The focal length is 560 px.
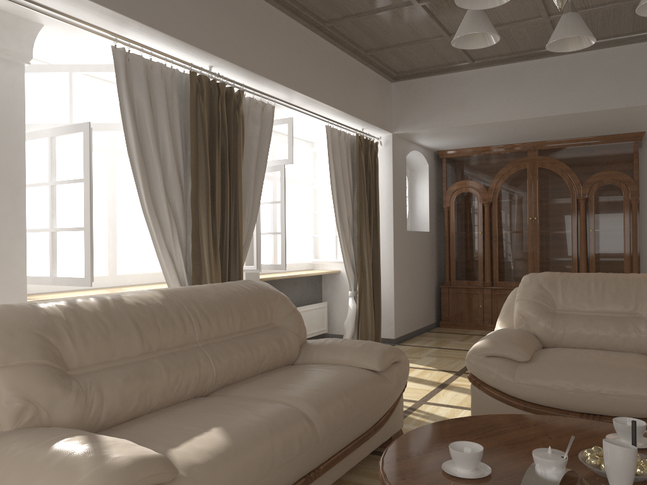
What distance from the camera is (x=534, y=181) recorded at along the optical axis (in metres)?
6.75

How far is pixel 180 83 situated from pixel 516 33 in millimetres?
2994

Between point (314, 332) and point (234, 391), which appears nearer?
point (234, 391)

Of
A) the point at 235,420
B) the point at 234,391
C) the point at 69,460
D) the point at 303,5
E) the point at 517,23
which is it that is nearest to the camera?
the point at 69,460

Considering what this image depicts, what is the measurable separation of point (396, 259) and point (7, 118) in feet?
13.7

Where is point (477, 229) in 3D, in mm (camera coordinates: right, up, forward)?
(1954, 164, 7086)

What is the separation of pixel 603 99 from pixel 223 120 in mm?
3520

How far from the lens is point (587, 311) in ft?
11.2

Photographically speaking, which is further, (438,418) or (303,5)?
(303,5)

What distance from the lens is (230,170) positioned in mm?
3854

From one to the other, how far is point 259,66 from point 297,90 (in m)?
0.51

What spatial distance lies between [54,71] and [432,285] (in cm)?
515

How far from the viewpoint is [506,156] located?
6919mm

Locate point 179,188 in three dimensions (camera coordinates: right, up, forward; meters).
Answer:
(-0.89, 0.33, 3.47)

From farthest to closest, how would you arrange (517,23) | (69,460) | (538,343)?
(517,23)
(538,343)
(69,460)

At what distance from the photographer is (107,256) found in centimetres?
404

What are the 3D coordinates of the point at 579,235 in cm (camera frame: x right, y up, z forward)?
(301, 8, 657)

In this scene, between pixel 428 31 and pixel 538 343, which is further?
pixel 428 31

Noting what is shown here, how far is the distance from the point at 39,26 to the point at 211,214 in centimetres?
141

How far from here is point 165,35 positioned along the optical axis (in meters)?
3.20

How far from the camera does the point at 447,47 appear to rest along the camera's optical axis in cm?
514

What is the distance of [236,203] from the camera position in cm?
384

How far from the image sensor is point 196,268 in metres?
3.54
